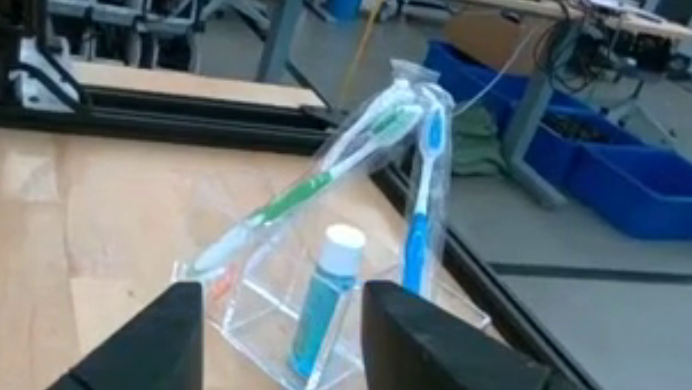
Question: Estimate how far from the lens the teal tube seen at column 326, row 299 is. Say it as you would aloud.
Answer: four hundred nine millimetres

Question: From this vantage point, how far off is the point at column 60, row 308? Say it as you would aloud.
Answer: four hundred twenty-three millimetres

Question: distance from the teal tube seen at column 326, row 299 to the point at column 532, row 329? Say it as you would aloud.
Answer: one hundred ninety-five millimetres

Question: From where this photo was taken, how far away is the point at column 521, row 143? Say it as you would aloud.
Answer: three thousand two hundred seventy-five millimetres

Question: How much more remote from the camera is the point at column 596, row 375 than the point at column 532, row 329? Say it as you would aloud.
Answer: one thousand six hundred twenty-eight millimetres

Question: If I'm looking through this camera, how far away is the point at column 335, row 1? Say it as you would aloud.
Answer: four thousand two hundred sixty-four millimetres

